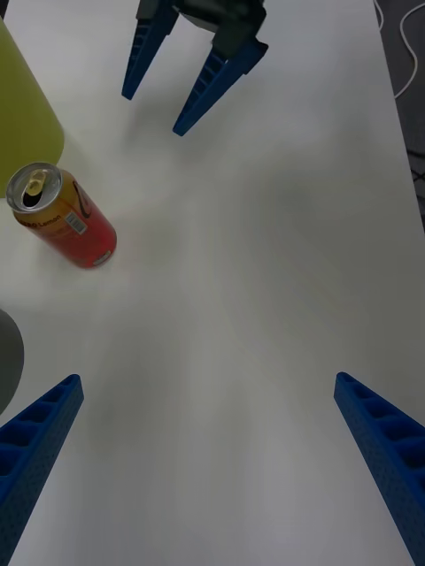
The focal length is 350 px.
Looking at pixel (332,179) and pixel (251,452), the one further back is pixel (332,179).
Pixel (251,452) and the can at (59,227) are 27.4 cm apart.
The photo places the can at (59,227) at a depth of 32.2 cm.
In this image, the depth of pixel (112,192) is roughly 44.2 cm.
The range from the camera to pixel (14,484) is 10.1 cm.
In the real scene, pixel (404,294) and pixel (139,530) are separated by 34.1 cm, point to point.
Along the camera's viewing axis, pixel (404,294) is 35.0 cm out.
Relative to the camera, pixel (139,530) sits at a depth of 31.6 cm.
